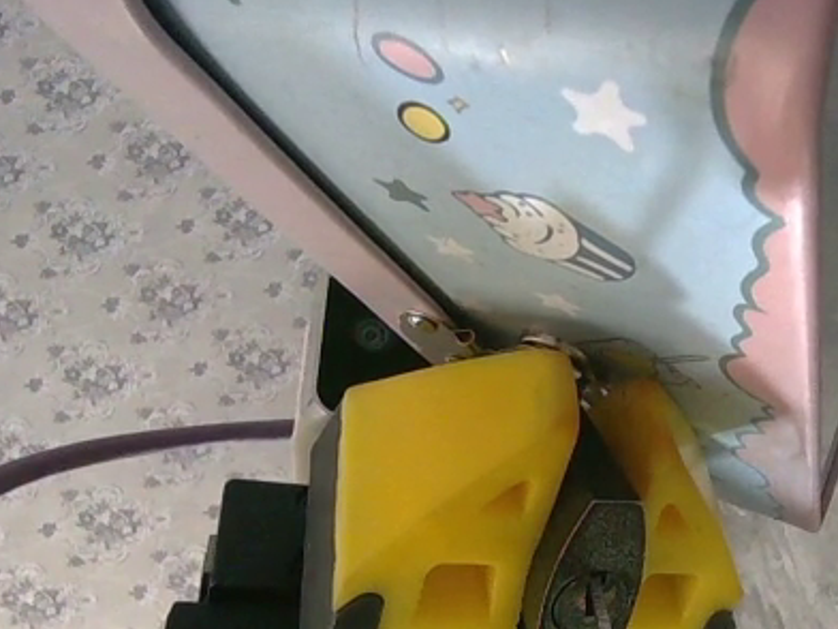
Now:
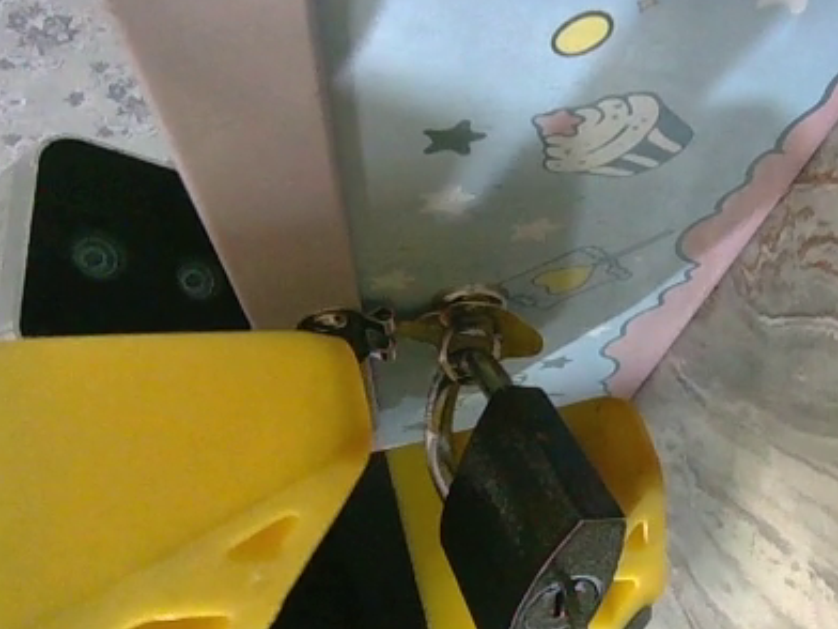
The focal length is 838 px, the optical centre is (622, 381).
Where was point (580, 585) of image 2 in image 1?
moved
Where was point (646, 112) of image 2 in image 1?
moved
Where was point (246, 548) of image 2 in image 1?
moved
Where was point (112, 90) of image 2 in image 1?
hidden
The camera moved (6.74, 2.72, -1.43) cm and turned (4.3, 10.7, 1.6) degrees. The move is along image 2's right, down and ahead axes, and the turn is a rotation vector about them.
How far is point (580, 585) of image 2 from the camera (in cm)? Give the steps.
Same point in image 1: it moved, so can't triangulate
Depth: about 11.4 cm
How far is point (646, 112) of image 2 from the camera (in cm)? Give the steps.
Same point in image 1: it moved, so can't triangulate
Depth: about 9.3 cm
